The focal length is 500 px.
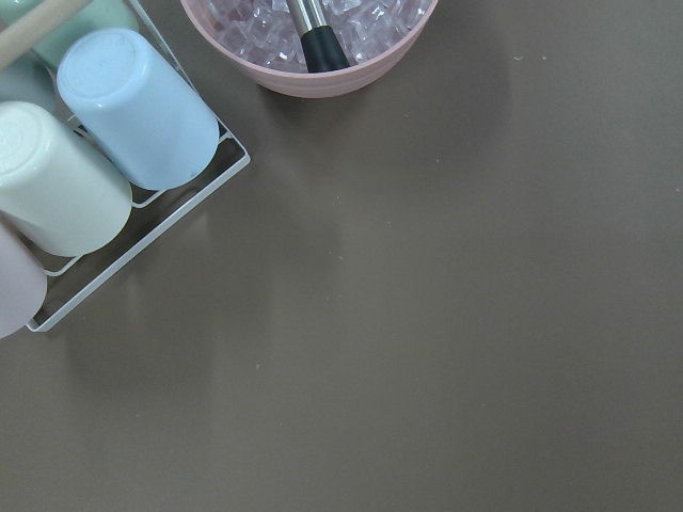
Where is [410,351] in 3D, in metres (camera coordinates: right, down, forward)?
(0.055, 0.075, 0.400)

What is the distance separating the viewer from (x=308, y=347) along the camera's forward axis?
1.321ft

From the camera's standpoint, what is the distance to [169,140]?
0.310m

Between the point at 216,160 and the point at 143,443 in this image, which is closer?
the point at 143,443

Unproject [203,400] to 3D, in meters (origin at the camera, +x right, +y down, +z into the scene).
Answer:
(-0.111, 0.114, 0.398)

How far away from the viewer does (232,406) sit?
0.396m

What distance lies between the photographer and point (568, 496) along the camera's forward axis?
37.8 centimetres

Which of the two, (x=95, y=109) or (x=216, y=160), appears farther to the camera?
(x=216, y=160)

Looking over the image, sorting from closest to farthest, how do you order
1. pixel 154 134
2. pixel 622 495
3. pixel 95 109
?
pixel 95 109
pixel 154 134
pixel 622 495

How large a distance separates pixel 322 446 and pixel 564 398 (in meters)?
0.193

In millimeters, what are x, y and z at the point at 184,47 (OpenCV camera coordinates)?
(-144, -193, 451)

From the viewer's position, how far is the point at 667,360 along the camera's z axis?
0.394 meters

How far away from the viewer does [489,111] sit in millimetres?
434

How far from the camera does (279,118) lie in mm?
438

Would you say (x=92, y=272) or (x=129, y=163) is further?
(x=92, y=272)

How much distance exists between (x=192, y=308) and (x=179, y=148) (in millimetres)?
146

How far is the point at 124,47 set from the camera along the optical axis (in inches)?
11.00

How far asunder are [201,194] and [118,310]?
0.118 m

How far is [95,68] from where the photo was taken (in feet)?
0.908

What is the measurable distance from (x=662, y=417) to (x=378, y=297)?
24.0 centimetres

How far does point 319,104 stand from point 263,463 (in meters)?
0.304

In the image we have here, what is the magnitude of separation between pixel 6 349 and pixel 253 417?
0.701 feet

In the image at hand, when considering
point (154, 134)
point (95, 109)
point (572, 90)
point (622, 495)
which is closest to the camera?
point (95, 109)
